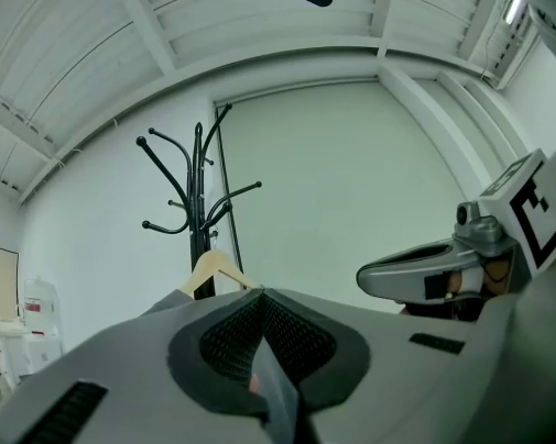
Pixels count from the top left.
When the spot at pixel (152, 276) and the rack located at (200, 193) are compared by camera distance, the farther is the spot at pixel (152, 276).
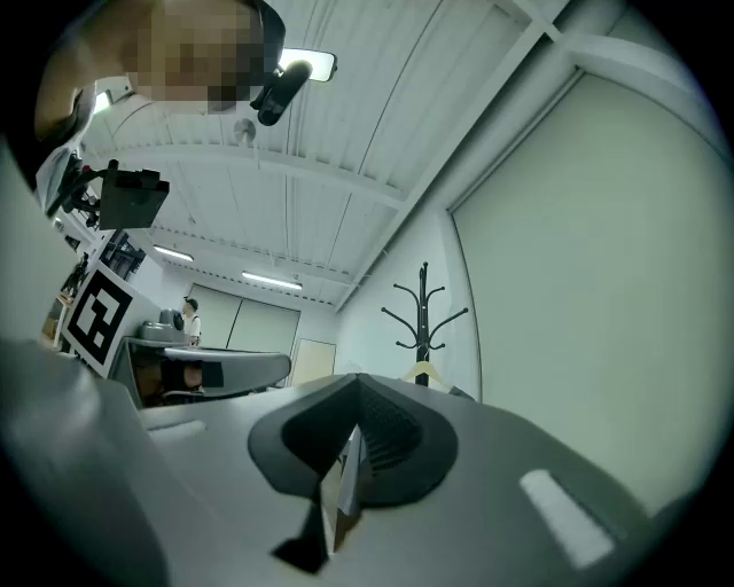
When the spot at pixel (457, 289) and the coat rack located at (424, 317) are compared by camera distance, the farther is the spot at pixel (457, 289).
